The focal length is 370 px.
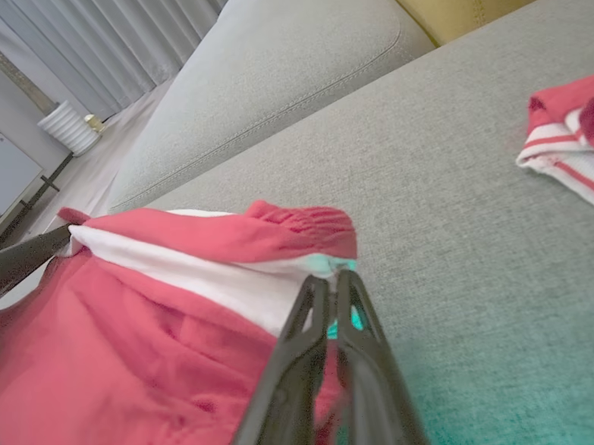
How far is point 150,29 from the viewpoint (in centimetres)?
350.3

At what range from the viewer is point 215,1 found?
11.055ft

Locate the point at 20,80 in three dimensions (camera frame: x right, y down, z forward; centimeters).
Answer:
(-212.5, -108.7, 307.8)

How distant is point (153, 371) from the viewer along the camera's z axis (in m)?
0.143

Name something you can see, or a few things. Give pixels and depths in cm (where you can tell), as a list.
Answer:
- cloth (146,361): 14.8 cm
- gathered waistband (297,228)

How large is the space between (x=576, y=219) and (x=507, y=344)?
51mm

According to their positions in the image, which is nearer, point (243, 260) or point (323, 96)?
point (243, 260)

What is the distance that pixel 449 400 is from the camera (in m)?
0.102

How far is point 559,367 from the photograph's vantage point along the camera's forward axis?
0.093 m

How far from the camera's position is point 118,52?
3623mm

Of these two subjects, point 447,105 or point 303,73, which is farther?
point 303,73

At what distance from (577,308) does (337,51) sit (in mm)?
464

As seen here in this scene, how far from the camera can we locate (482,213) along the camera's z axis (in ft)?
0.462

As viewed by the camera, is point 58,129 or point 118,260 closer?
point 118,260

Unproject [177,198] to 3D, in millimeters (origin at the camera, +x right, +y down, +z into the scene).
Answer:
(-104, -20, 342)

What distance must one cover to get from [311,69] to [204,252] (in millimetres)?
416

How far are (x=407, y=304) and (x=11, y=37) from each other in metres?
4.332

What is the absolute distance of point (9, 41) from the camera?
332.3cm
